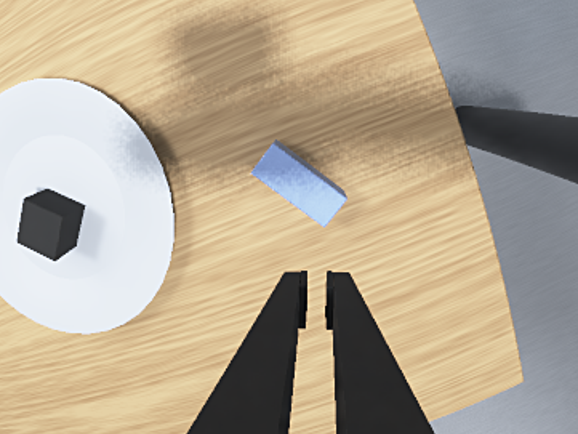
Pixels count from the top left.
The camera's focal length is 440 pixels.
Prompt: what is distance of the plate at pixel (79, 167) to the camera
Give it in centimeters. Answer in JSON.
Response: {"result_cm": 39.1}

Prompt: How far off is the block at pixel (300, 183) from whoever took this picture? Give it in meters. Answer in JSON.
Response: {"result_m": 0.357}

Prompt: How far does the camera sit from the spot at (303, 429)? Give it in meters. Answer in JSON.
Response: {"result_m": 0.468}

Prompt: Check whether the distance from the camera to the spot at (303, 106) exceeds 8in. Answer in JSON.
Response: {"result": true}

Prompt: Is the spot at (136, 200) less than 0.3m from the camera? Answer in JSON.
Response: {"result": false}

